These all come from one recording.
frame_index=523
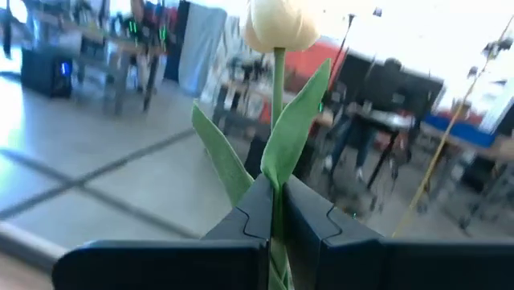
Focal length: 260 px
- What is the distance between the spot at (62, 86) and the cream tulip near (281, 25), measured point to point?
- Roughly 3.6 m.
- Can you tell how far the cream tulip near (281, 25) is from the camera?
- I'd estimate 0.1 m.
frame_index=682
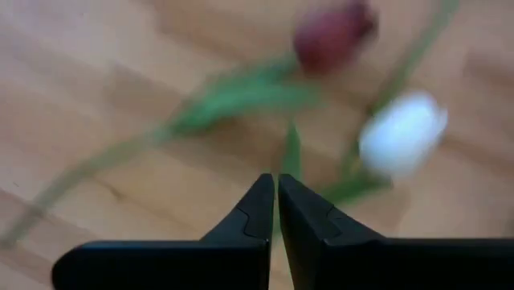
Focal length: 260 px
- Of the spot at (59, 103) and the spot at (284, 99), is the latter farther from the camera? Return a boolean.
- False
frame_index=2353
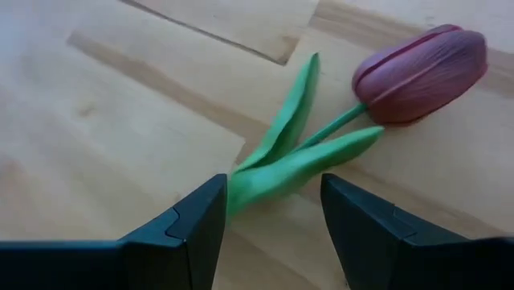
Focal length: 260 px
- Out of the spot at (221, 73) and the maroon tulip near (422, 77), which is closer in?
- The maroon tulip near (422, 77) is nearer.
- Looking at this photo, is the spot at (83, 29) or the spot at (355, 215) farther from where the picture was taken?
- The more distant is the spot at (83, 29).
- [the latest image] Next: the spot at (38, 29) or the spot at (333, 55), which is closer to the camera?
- That's the spot at (333, 55).
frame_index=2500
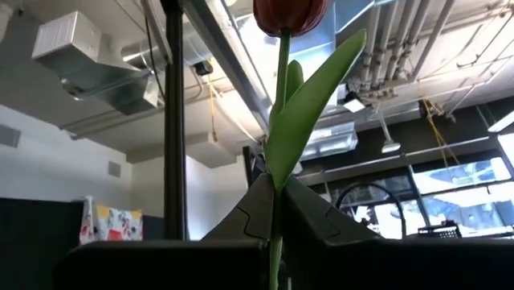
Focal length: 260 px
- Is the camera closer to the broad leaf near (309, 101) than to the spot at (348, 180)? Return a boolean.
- True
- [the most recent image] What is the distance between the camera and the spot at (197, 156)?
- Roughly 4.7 m.
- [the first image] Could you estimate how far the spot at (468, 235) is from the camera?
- Around 3.2 m.
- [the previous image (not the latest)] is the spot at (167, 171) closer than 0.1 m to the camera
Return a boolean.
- False
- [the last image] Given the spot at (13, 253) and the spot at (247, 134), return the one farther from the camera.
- The spot at (247, 134) sits farther back.
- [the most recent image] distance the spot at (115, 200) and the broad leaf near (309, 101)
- 5.0 m
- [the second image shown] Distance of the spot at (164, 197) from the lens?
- Its depth is about 0.2 m.
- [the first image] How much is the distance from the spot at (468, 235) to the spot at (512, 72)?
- Estimated: 2.4 m.
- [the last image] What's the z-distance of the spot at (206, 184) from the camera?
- Around 5.1 m.
